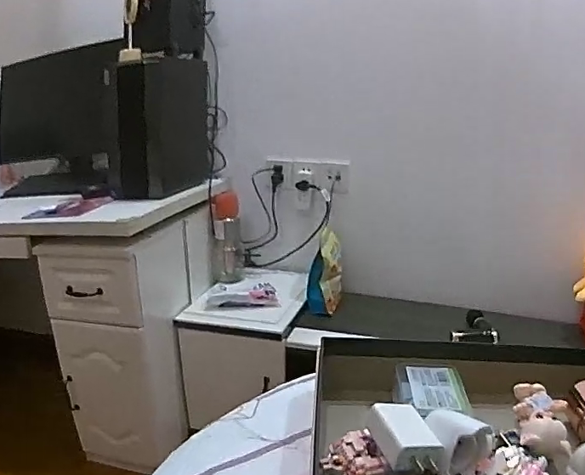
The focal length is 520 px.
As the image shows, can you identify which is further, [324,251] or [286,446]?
[324,251]

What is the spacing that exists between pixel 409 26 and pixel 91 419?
1384 mm

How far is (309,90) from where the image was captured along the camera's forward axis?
1475 mm

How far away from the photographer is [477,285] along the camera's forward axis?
1460 mm

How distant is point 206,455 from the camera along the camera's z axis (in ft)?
1.277

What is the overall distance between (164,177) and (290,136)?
39.3cm

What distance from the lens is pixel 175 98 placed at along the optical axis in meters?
1.334

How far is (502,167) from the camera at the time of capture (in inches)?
53.86

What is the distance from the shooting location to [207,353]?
132.4cm

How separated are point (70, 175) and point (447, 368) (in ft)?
4.924

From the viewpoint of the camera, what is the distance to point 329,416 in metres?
0.441

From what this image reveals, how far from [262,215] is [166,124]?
16.91 inches

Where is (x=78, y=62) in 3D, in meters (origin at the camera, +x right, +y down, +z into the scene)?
(-0.662, -0.575, 1.485)

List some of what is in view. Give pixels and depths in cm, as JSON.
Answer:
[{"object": "white desk", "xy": [49, 229], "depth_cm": 117.5}, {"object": "green-labelled case", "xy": [429, 383], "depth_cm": 43.2}]

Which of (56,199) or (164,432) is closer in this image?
(164,432)

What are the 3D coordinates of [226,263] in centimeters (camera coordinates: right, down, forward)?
(-19.3, 7.4, 153.3)

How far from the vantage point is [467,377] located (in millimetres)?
464
